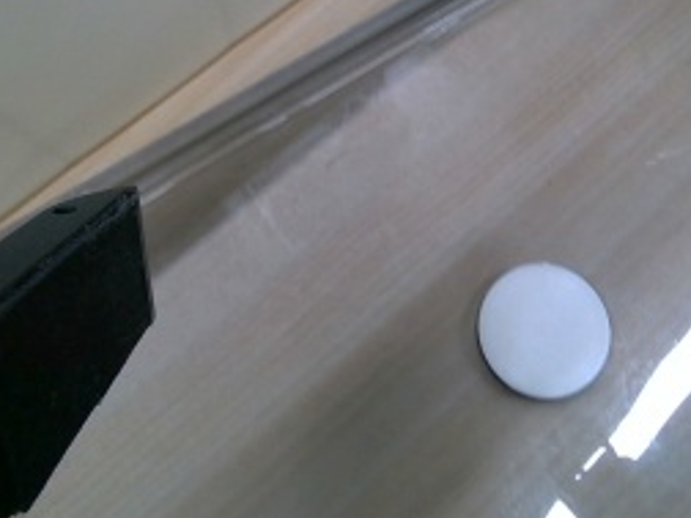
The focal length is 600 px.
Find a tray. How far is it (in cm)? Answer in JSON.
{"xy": [645, 67], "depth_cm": 18.6}
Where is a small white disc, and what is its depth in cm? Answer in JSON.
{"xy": [544, 327], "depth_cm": 15.8}
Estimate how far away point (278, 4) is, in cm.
17.7
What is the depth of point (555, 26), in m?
0.19
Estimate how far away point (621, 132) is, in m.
0.18
